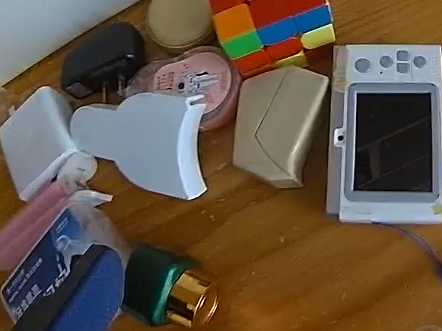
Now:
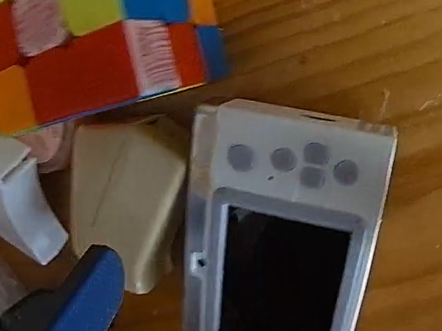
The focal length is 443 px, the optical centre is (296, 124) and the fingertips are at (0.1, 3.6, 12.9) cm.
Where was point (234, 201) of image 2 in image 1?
[361, 90]
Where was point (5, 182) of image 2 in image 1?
[188, 109]
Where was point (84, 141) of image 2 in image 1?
[249, 86]
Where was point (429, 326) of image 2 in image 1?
out of view
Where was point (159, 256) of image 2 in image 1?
[310, 142]
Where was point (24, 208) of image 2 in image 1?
[187, 144]
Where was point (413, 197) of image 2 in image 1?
out of view
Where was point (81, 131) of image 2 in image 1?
[247, 81]
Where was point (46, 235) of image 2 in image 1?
[194, 173]
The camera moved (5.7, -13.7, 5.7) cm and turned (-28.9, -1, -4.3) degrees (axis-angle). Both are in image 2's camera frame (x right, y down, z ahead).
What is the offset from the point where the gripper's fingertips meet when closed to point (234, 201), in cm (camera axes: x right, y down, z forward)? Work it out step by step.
Match in image 1: (361, 90)
Lens distortion: small
Without the rotation = (361, 90) rotated by (28.9, 1, 4.3) degrees = (395, -160)
Parallax in y = -160 − 201 = -361 px
Pixels from centre = -160 − 124 = -284 px
Depth = (focal length × move down − pixels from centre × move ahead) / parallax = (443 × (-13.7) − (-284) × 5.7) / (-361) = (-6069.1 − (-1618.8)) / (-361) = -4450.3 / (-361) = 12.3 cm
Right of the camera = (x − centre x) × depth / focal length = (234 − 296) × 12.3 / 443 = -1.7 cm
Down from the camera = (y − centre y) × depth / focal length = (201 − 124) × 12.3 / 443 = 2.1 cm
From the fingertips = (right, down, depth) − fingertips = (-1.7, 2.1, 12.3) − (0.1, 3.6, 12.9) = (-1.8, -1.5, -0.6) cm
Is that point where the fingertips would close? maybe
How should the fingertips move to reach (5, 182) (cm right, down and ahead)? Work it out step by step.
Match in image 1: (188, 109)
Lens distortion: noticeable, but triangulation still works here
Without the rotation = (188, 109) rotated by (28.9, 1, 4.3) degrees = (190, -150)
Parallax in y = -150 − 182 = -332 px
Pixels from centre = -150 − 124 = -274 px
Depth = (focal length × move down − pixels from centre × move ahead) / parallax = (443 × (-13.7) − (-274) × 5.7) / (-332) = (-6069.1 − (-1561.8)) / (-332) = -4507.3 / (-332) = 13.6 cm
Right of the camera ≈ -10.7 cm
Down from the camera ≈ 2.1 cm
From the fingertips = (right, down, depth) − fingertips = (-10.7, 2.1, 13.6) − (0.1, 3.6, 12.9) = (-10.8, -1.5, 0.7) cm
Is that point where the fingertips would close? no
